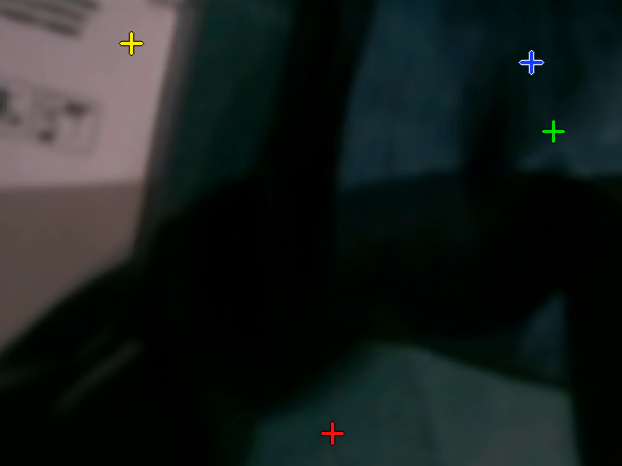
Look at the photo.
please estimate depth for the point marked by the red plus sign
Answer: Roughly 114 mm from the viewpoint.
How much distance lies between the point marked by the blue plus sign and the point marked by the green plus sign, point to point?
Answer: That's roughly 12 mm.
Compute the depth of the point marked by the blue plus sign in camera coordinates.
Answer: 115 mm from the camera.
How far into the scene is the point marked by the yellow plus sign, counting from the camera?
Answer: 102 mm.
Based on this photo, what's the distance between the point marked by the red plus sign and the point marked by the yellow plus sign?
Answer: Close to 63 mm.
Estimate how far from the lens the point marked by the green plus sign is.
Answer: Looks like 114 mm.
